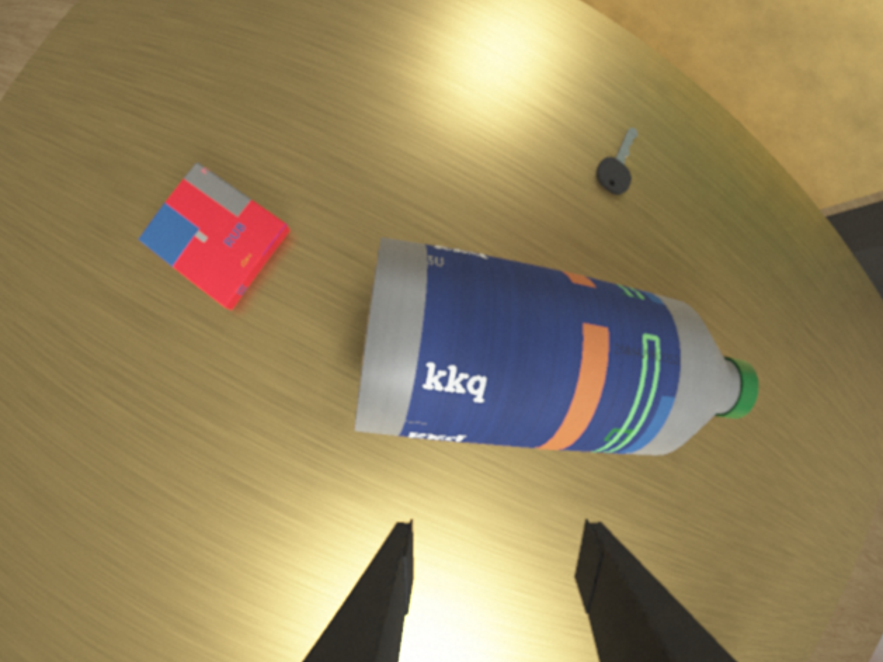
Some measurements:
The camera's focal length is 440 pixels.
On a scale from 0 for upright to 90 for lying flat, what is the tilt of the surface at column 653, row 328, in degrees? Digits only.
66
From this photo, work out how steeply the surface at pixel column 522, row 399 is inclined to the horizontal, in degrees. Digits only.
27
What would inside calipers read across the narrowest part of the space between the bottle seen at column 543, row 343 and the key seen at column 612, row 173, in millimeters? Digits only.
67
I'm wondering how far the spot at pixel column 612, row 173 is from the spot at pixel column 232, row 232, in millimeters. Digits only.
191
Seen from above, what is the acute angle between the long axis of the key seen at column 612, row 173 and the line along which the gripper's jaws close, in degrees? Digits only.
62
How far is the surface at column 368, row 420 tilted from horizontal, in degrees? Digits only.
58
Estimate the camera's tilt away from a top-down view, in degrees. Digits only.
12
